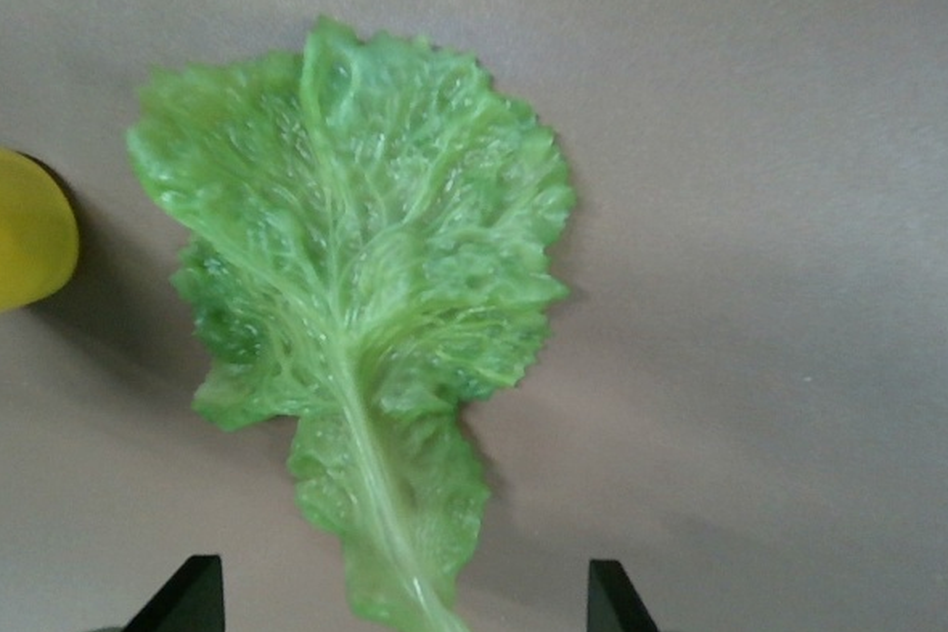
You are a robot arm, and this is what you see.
Query: how much up/down does the arm need to go, in the tool frame, to face the yellow squeeze bottle at pixel x=4, y=216 straight on
Result: The yellow squeeze bottle at pixel x=4, y=216 is 9.4 centimetres up.
Query: how much up/down does the arm need to go, in the tool frame, to face the lettuce leaf at pixel x=371, y=200 straight on
Result: The lettuce leaf at pixel x=371, y=200 is 9.8 centimetres up.
Query: Report the distance the lettuce leaf at pixel x=371, y=200 lies ahead of the fingertips along the gripper's heading.
Result: 1.0 centimetres or so.
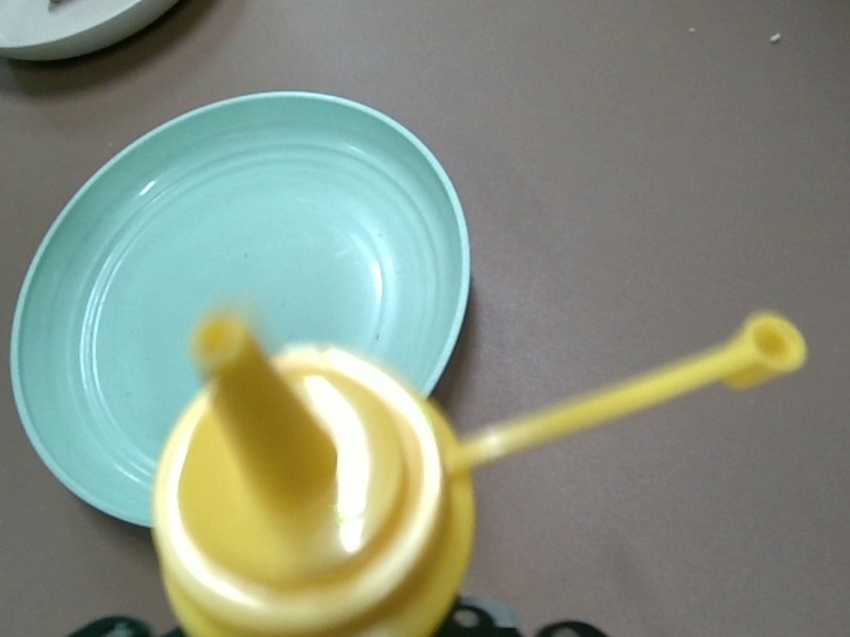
Query: how much up/down does the arm need to go, in the tool frame, to face the mint-green plate at pixel x=293, y=209 straight on
Result: The mint-green plate at pixel x=293, y=209 is 11.8 centimetres up.
Query: how much up/down does the arm need to go, in the tool frame, to face the yellow squeeze bottle at pixel x=315, y=495 straight on
Result: The yellow squeeze bottle at pixel x=315, y=495 is 4.2 centimetres up.
Query: Report the distance the mint-green plate at pixel x=293, y=209 lies ahead of the fingertips along the gripper's heading.
Result: 12.1 centimetres or so.
